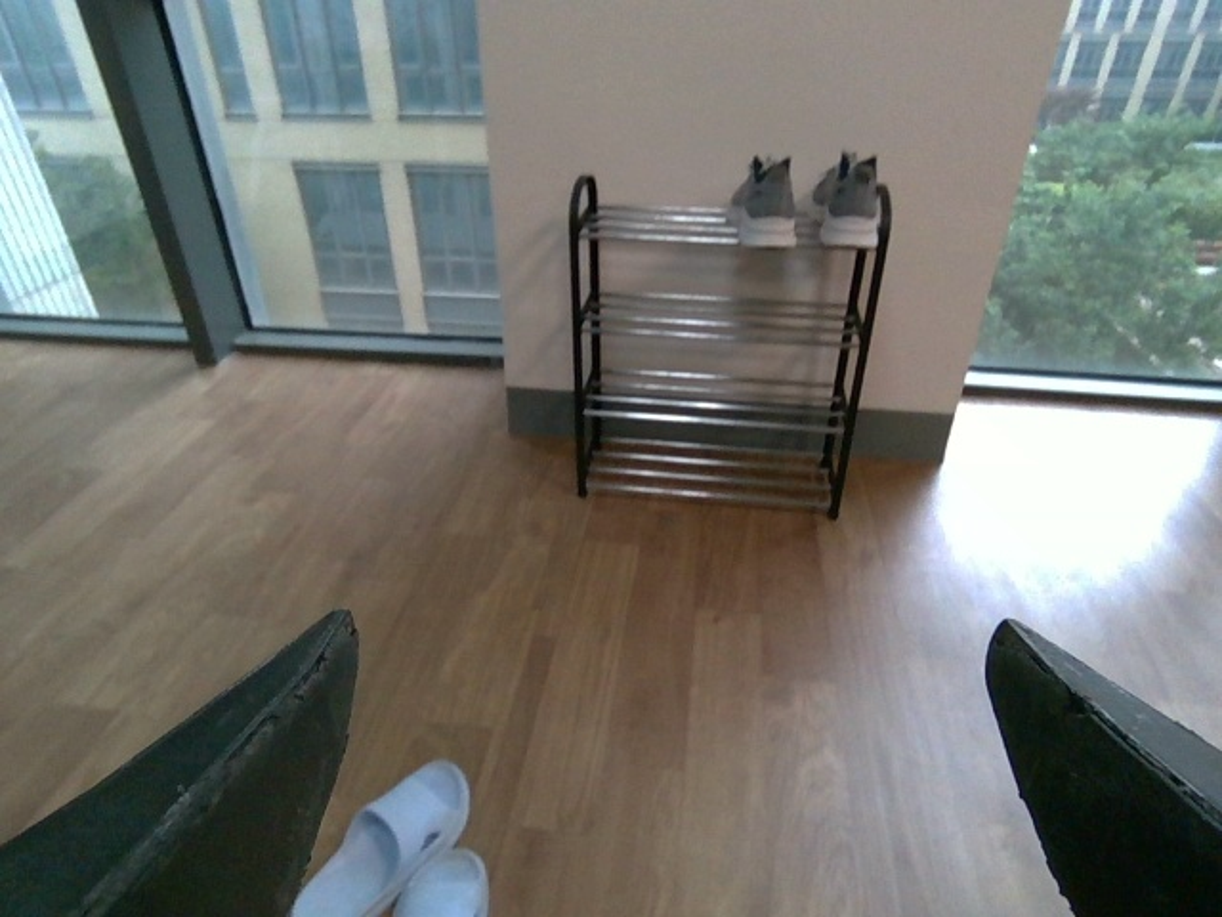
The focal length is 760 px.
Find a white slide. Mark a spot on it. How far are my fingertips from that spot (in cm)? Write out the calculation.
Where the fingertips would meet: at (671, 638), depth ≈ 10.0 cm
White slide: at (409, 826), depth ≈ 79.4 cm
Ahead = object depth - fingertip depth = 79.4 - 10.0 = 69.4 cm
Right of the fingertips ≈ -22.0 cm
Down from the fingertips ≈ 35.4 cm
Distance = √(ahead² + right² + down²) = √(69.4² + (-22.0)² + 35.4²) = 81.0 cm
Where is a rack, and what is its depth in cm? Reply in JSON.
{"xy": [722, 415], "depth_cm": 148.3}
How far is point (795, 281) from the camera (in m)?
1.342
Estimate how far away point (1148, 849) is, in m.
0.073
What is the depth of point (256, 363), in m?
1.930
